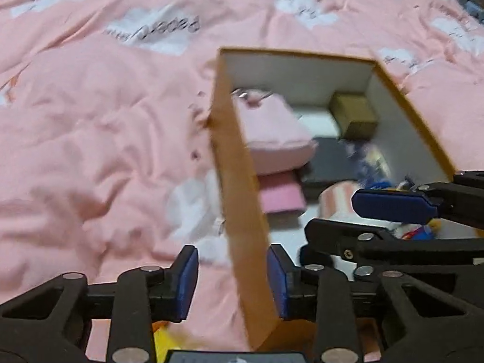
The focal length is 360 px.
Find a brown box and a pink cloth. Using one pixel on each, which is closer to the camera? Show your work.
Brown box: at (355, 118), depth ≈ 40.8 cm
Pink cloth: at (35, 140), depth ≈ 29.4 cm
Depths: 29.4 < 40.8
Closer: pink cloth
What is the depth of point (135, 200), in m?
0.33
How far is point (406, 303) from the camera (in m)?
0.08
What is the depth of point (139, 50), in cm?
48.8
